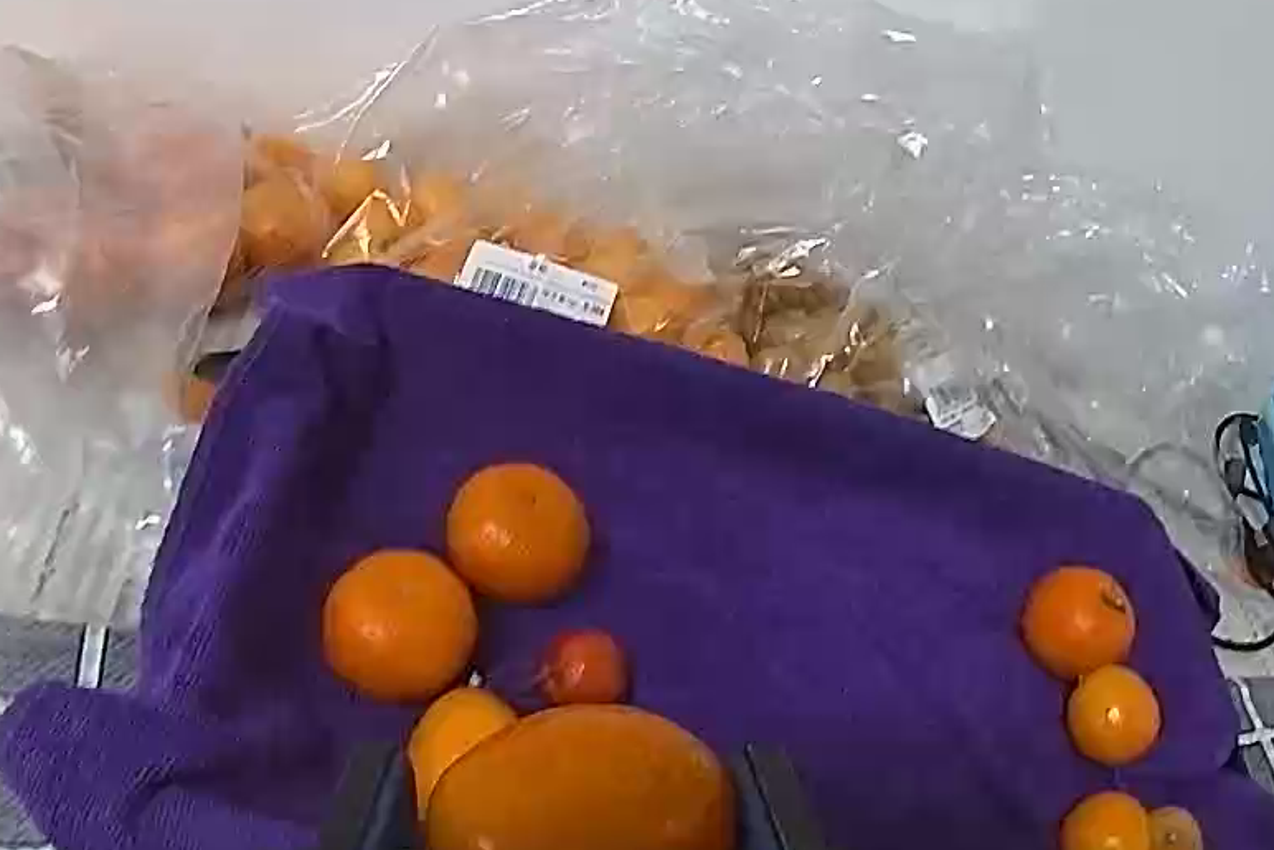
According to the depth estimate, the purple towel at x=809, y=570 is 33.9 centimeters from the camera.
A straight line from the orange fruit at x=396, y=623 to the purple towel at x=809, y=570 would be 15.5 centimeters long.
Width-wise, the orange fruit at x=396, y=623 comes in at 3.9 centimeters.
